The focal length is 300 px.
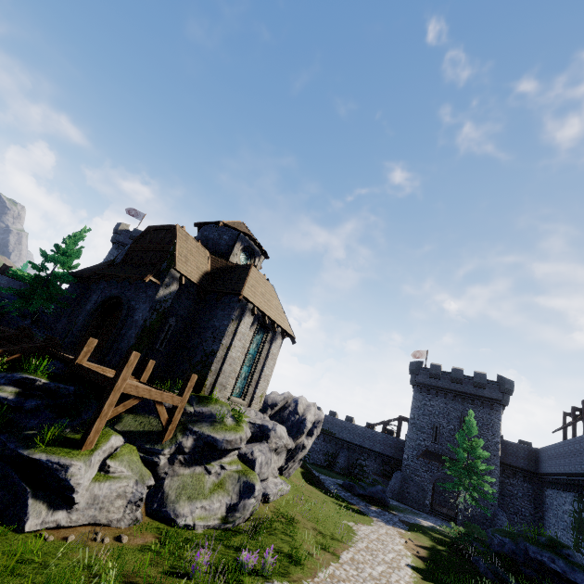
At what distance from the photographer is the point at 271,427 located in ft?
54.0

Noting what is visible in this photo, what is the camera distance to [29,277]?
22.9 meters

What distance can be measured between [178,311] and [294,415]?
1060 centimetres

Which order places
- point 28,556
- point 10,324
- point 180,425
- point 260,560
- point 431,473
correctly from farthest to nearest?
point 431,473, point 10,324, point 180,425, point 260,560, point 28,556

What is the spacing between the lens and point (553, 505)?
93.1 feet

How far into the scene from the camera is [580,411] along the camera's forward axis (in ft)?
87.9

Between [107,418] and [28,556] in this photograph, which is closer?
[28,556]

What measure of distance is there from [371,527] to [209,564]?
1483 centimetres

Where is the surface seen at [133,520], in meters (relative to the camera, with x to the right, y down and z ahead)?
(-5.17, 7.48, 9.70)

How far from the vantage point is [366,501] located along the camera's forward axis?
87.6ft

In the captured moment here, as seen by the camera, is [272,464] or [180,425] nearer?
[180,425]

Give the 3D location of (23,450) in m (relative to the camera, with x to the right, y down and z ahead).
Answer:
(-7.66, 4.52, 8.47)

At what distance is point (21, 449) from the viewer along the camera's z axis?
8490mm

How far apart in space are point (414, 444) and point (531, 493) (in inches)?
491

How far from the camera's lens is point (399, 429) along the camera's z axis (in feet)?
139

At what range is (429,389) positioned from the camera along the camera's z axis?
39282mm

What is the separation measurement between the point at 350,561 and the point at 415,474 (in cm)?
2811

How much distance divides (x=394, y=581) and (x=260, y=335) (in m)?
13.4

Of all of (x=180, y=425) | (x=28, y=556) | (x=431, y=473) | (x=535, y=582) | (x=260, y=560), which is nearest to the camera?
(x=28, y=556)

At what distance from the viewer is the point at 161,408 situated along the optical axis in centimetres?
1165

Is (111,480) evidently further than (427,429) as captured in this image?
No

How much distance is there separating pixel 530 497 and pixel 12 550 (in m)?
45.3

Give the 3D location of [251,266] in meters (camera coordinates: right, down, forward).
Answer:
(-2.76, -1.71, 20.20)
